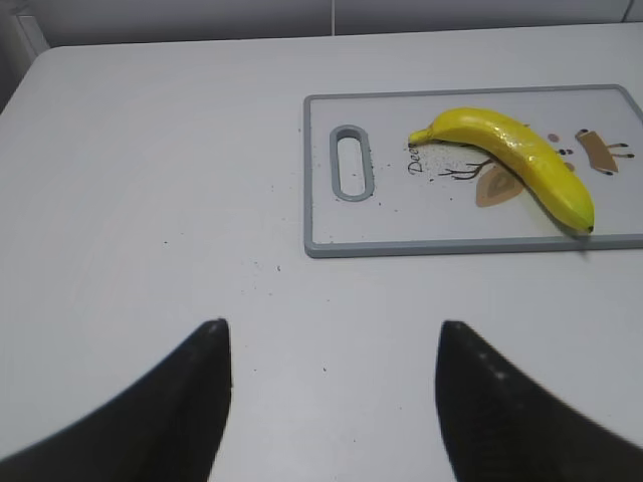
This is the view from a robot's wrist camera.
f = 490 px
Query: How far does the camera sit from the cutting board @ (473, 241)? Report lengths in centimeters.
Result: 42.2
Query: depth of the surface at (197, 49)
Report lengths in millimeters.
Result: 633
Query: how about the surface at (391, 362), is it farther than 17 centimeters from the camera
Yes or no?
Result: Yes
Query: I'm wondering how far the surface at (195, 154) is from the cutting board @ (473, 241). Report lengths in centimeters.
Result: 28.4
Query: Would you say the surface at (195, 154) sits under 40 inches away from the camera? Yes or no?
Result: Yes
